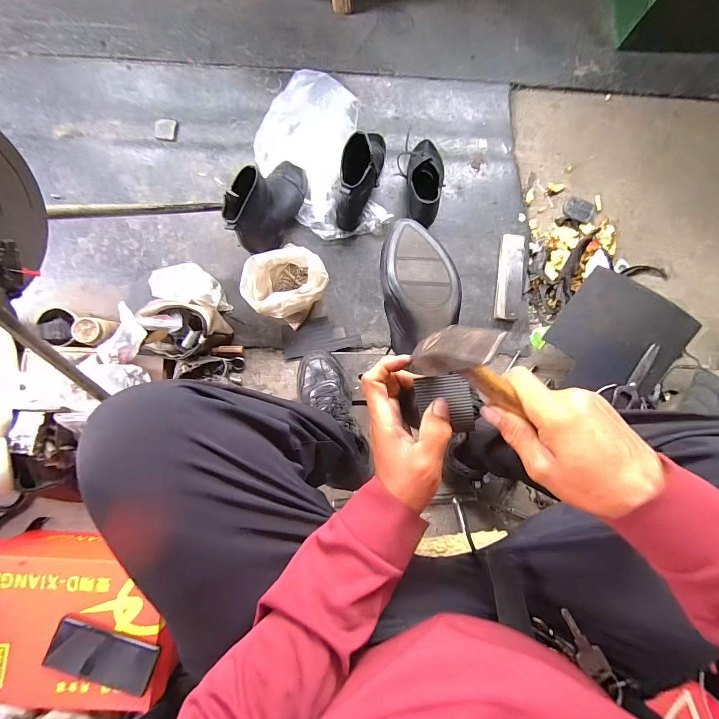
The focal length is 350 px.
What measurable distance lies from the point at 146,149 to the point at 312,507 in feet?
2.563

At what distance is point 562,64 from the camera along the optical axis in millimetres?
756

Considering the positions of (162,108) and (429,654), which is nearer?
(429,654)

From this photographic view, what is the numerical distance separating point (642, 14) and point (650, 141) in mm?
235

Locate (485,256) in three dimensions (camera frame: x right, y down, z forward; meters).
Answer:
(0.272, -0.221, 0.745)

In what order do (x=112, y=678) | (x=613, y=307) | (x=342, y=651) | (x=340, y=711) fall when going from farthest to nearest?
(x=112, y=678) > (x=613, y=307) > (x=342, y=651) > (x=340, y=711)

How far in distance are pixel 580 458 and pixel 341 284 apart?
1.844ft

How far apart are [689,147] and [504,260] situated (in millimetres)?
506

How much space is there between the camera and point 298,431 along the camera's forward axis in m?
0.420

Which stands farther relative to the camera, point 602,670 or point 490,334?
point 602,670

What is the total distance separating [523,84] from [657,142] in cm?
33.4

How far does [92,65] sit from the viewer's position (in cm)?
69.6

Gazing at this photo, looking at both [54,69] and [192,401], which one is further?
[54,69]

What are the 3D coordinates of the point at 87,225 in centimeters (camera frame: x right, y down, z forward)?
(-54.2, -26.7, 68.7)

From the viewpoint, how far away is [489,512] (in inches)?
27.58

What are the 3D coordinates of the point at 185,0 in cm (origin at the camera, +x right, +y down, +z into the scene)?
(-36.1, -74.4, 71.6)

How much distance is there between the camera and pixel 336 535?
307 millimetres

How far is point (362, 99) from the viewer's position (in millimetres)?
739

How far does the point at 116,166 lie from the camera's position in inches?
27.63

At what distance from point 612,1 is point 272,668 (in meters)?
1.261

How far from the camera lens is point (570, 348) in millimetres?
706

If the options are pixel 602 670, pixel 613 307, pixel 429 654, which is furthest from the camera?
pixel 613 307

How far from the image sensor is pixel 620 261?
30.11 inches
